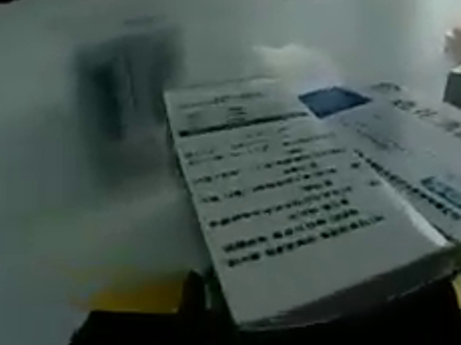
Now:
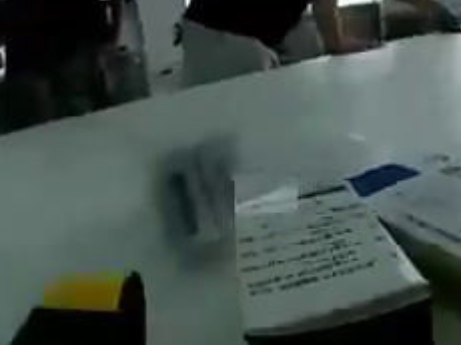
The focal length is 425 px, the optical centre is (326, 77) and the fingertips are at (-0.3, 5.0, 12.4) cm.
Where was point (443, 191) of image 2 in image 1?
[398, 129]
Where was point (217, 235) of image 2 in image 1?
[143, 141]
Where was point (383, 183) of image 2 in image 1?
[331, 107]
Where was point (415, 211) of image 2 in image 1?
[366, 148]
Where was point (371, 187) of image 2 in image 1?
[319, 110]
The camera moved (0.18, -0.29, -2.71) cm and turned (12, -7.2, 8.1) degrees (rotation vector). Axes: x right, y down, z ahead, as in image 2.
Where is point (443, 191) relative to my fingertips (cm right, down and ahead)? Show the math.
Same point in image 1: (398, 129)
Lens distortion: too large to triangulate
Depth by eye ≈ 19.8 cm
Right of the camera ≈ 5.8 cm
Down from the camera ≈ 5.6 cm
Offset = (right, down, depth) − fingertips = (5.8, 5.6, 19.8) − (-0.3, 5.0, 12.4) = (6.1, 0.6, 7.4) cm
Would closing now pinch that exact spot? no
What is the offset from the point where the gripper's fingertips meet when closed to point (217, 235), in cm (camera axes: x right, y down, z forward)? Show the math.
Same point in image 1: (143, 141)
Lens distortion: too large to triangulate
Depth by eye ≈ 23.1 cm
Right of the camera ≈ -6.4 cm
Down from the camera ≈ 9.2 cm
Offset = (right, down, depth) − fingertips = (-6.4, 9.2, 23.1) − (-0.3, 5.0, 12.4) = (-6.1, 4.2, 10.7) cm
Would closing now pinch that exact spot? no
